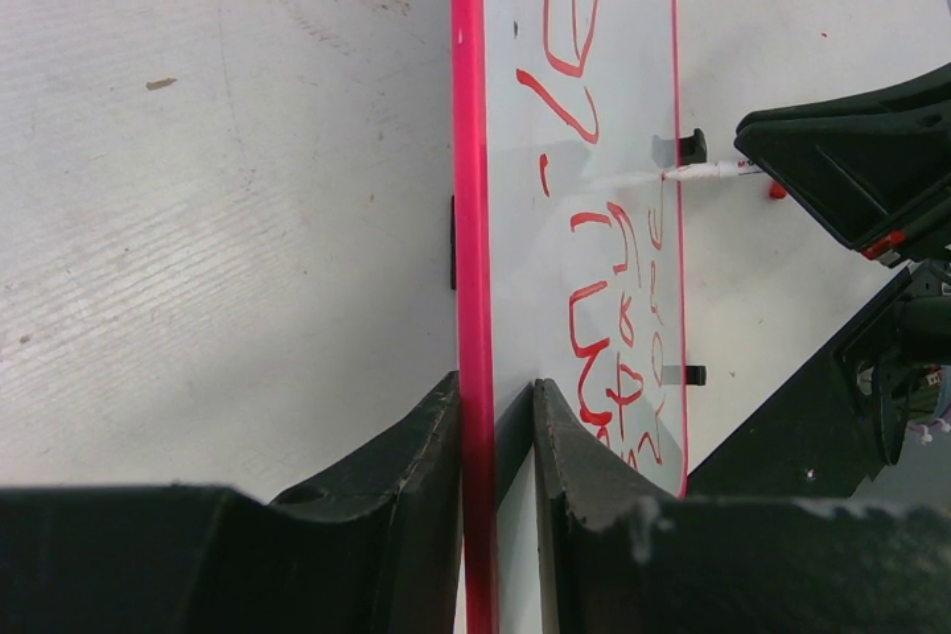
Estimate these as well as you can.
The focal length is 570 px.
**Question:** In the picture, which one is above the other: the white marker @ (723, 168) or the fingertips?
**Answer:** the white marker @ (723, 168)

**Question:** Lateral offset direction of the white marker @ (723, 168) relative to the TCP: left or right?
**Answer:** right

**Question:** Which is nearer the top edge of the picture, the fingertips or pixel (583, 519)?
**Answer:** the fingertips

